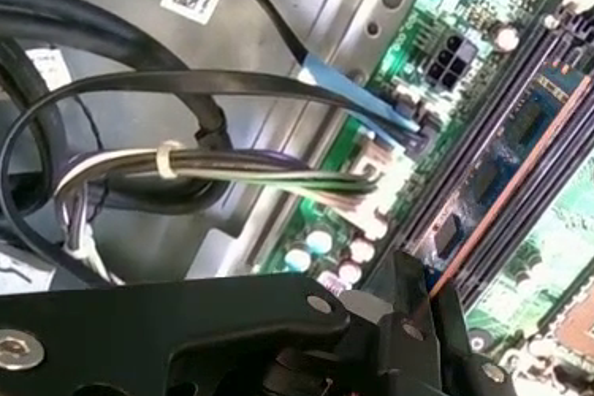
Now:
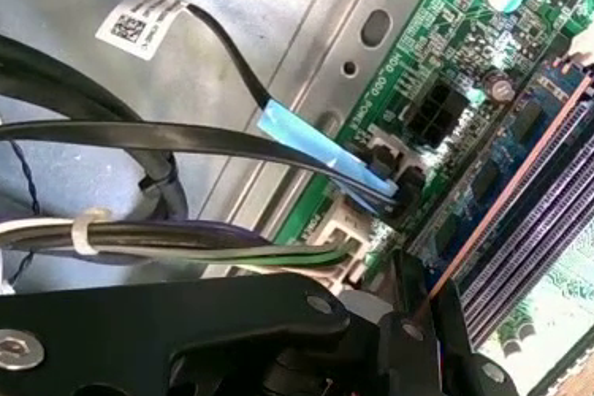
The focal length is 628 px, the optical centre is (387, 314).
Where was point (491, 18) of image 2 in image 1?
out of view
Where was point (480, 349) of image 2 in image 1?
[495, 280]
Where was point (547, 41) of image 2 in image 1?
out of view
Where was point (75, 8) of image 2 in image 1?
out of view
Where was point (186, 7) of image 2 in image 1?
out of view
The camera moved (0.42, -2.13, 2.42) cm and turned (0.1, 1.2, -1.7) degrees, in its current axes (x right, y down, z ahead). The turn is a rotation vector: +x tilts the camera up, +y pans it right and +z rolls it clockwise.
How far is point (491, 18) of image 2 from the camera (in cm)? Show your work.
Same point in image 1: out of view, so can't triangulate
Depth ≈ 14.7 cm
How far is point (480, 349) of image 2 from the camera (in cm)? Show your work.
Same point in image 1: (495, 280)
Lens distortion: small
With the camera's turn undone = (495, 280) rotated by (-0.1, -1.2, 1.7) degrees = (482, 284)
Parallax in y = 284 - 349 = -65 px
Pixels from centre = 284 - 314 = -30 px
Depth = (focal length × move down - pixels from centre × move ahead) / parallax = (628 × (-2.13) - (-30) × 2.42) / (-65) = (-1337.64 - (-72.6)) / (-65) = -1265.04 / (-65) = 19.5 cm
